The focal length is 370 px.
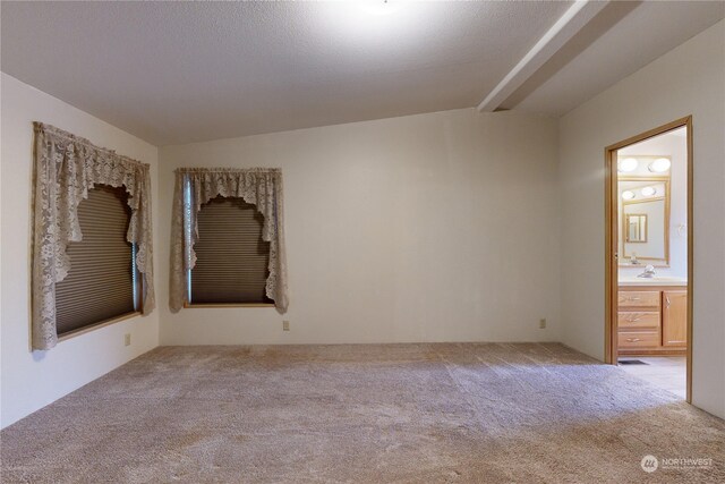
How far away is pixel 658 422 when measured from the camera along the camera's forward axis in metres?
2.51

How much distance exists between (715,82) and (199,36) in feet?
11.3

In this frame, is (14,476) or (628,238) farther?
(628,238)

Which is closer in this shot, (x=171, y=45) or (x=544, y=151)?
(x=171, y=45)

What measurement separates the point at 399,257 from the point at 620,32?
2.84 meters

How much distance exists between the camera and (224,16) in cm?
208

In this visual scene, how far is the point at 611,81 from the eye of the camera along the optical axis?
138 inches

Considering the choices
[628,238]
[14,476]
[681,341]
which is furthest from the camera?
[628,238]

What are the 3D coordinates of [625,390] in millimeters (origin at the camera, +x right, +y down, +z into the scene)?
(2173, 1224, 3043)

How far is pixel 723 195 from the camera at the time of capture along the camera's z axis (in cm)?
249

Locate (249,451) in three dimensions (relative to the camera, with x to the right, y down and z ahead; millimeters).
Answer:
(-669, 1243, 2188)

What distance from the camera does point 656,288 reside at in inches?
159

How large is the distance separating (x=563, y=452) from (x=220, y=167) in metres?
4.19

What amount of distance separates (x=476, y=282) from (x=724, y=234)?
2315 mm

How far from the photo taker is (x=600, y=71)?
10.8 feet

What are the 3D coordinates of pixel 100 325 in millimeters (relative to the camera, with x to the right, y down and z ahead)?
(-2435, 778, 3424)

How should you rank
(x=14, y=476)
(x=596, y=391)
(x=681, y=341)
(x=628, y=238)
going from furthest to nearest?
(x=628, y=238), (x=681, y=341), (x=596, y=391), (x=14, y=476)

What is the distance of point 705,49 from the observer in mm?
2631

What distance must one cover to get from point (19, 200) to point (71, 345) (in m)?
1.25

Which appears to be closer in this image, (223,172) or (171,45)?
(171,45)

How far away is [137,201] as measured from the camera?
12.9 feet

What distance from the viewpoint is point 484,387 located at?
3115mm

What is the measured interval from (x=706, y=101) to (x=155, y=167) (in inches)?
205
